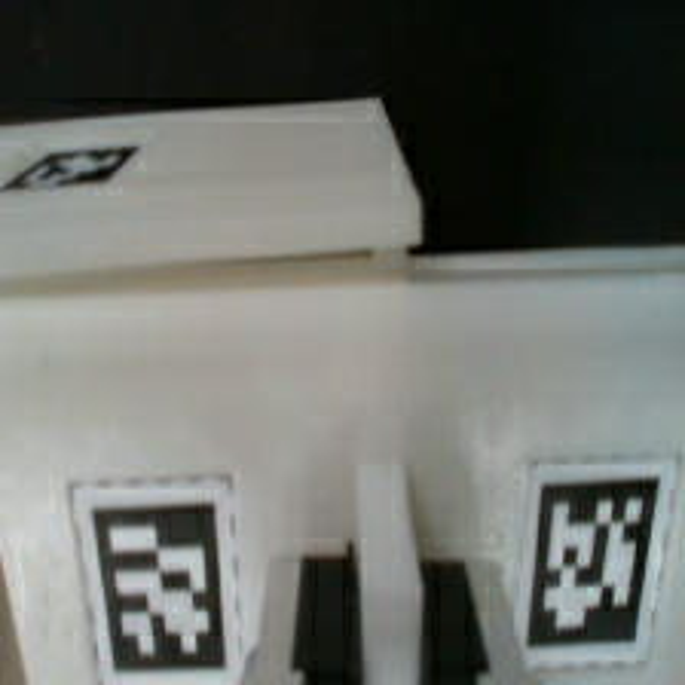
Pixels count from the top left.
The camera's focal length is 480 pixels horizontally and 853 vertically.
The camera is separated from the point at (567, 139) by 124 mm.
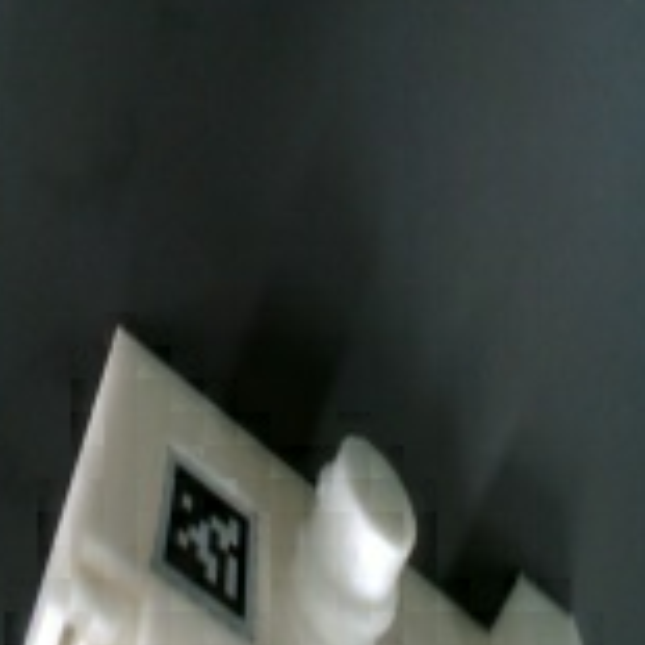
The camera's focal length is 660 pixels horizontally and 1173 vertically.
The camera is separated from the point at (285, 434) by 178 mm.
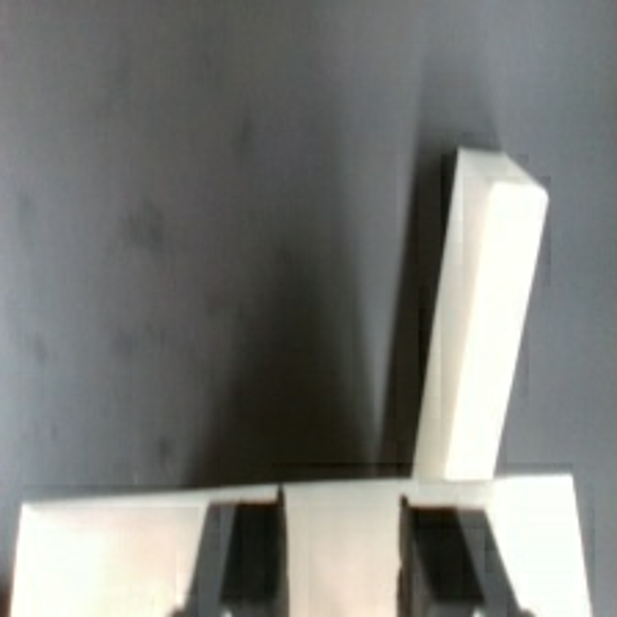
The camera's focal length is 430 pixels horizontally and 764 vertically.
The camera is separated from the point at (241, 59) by 158 mm.
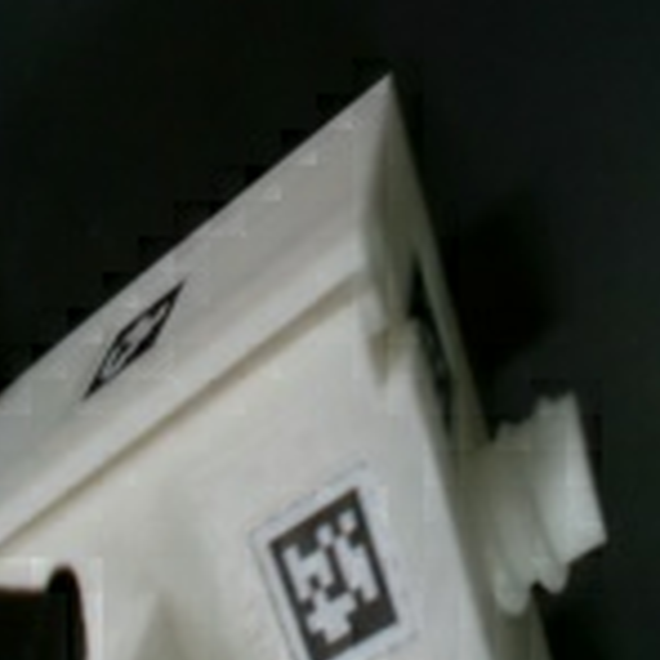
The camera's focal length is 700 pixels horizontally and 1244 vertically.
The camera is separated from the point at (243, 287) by 143 mm.
